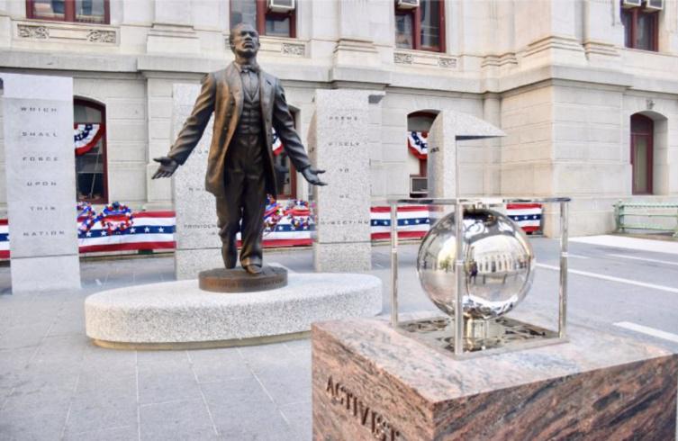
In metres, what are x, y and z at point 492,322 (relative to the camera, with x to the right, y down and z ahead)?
(0.66, 0.44, 2.53)

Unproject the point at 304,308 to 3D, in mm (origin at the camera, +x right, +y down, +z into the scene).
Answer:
(-323, 829, 5578)

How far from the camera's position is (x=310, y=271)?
1045 centimetres

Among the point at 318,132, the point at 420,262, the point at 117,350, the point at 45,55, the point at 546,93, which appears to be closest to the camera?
the point at 420,262

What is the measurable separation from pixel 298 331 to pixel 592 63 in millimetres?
14685

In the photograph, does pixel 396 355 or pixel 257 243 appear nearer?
pixel 396 355

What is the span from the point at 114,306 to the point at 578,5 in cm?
1644

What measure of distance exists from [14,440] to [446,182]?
375 inches

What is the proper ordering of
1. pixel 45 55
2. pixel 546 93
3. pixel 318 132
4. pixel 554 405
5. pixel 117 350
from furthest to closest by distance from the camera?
pixel 546 93 > pixel 45 55 > pixel 318 132 > pixel 117 350 > pixel 554 405

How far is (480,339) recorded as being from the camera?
2.22 m

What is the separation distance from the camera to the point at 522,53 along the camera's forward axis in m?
17.4

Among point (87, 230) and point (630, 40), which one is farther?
point (630, 40)

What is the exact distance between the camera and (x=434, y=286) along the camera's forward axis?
2.12 metres

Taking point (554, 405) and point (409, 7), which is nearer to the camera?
point (554, 405)

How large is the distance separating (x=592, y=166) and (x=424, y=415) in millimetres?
16648

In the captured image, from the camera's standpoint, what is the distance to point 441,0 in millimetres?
18625

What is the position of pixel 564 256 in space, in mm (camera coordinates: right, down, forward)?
(845, 134, 2217)

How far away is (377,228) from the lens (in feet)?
46.7

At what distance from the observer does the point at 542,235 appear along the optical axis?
1619 cm

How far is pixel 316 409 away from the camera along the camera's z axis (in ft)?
8.30

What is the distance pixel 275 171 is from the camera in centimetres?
595

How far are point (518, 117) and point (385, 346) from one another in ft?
54.4

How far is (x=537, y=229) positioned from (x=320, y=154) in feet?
27.1
